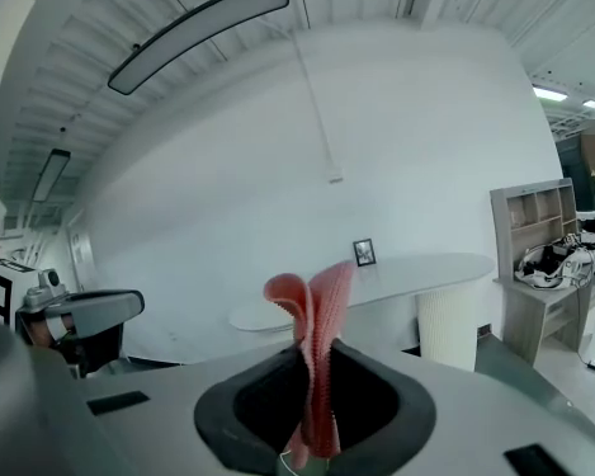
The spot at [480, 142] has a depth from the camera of 0.91 m.
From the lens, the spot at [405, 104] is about 1.02 m away.
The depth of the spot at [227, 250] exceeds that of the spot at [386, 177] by 0.27 m.
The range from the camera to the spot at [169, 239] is 1.49 m.
